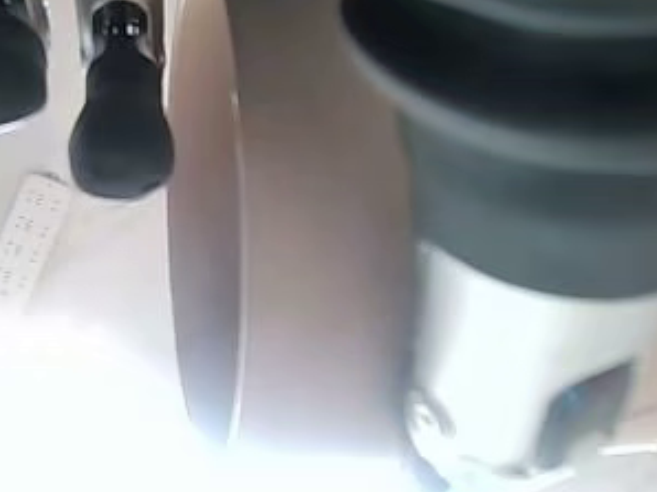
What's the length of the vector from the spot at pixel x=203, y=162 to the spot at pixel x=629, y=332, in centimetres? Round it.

10cm.

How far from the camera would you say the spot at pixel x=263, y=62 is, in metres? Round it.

0.09m.

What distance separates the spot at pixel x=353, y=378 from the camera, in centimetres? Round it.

10cm.

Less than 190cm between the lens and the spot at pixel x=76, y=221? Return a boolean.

True

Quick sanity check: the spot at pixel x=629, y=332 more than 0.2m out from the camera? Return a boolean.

False

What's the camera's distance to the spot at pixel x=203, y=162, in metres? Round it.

0.16m.

